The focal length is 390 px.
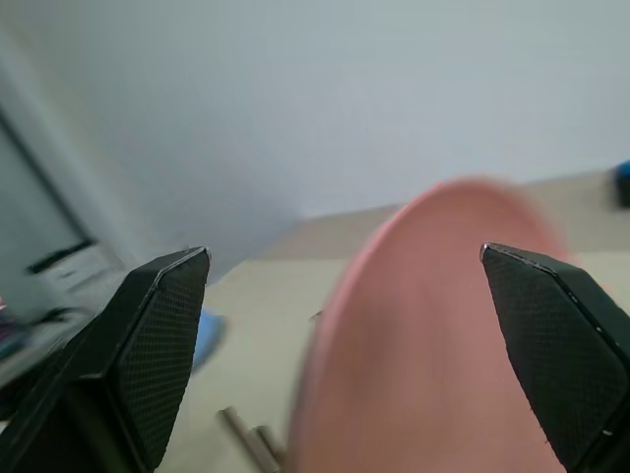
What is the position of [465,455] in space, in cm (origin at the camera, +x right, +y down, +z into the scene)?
(3.4, 4.8, 8.4)

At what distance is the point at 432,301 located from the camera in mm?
90

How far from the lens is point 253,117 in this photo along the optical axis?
2.780ft

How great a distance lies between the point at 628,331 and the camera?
2.42 inches

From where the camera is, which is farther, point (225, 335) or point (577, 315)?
point (225, 335)

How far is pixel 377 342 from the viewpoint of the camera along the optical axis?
0.265 feet

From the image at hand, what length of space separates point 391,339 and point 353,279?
1.5cm

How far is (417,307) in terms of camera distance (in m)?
0.087

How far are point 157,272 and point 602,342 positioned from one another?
0.254 feet

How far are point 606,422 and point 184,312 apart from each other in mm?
78

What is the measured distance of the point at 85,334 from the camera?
62 millimetres

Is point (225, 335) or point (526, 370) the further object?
point (225, 335)

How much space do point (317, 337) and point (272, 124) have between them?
79.8 centimetres

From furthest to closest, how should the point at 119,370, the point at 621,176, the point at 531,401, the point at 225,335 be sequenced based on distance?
the point at 225,335
the point at 621,176
the point at 531,401
the point at 119,370

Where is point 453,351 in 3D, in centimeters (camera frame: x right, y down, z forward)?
(3.2, 2.6, 8.7)

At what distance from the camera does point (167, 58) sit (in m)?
0.900

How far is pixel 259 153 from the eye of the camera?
0.892m

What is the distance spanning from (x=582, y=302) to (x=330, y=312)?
4.5 cm

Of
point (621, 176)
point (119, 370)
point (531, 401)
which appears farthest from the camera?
point (621, 176)

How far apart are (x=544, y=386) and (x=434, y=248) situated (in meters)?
0.039

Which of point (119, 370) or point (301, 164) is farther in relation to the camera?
point (301, 164)

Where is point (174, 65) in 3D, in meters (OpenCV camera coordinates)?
(-0.315, -0.398, 0.899)

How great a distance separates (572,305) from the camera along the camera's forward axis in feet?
0.221
